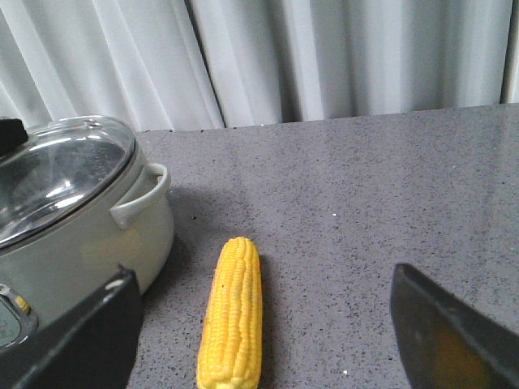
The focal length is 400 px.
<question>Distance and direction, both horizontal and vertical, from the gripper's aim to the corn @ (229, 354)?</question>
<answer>left: 0.9 in, down: 5.7 in</answer>
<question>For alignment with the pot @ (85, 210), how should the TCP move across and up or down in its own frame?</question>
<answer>left: 5.7 in, down: 2.5 in</answer>
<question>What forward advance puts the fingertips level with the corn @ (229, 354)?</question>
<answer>5.1 in</answer>
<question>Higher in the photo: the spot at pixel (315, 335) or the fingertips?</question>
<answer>the fingertips</answer>
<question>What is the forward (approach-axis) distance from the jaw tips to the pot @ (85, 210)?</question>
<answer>8.1 in</answer>
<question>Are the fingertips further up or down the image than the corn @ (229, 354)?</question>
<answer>up</answer>
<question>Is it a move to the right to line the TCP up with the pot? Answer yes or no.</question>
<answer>no</answer>
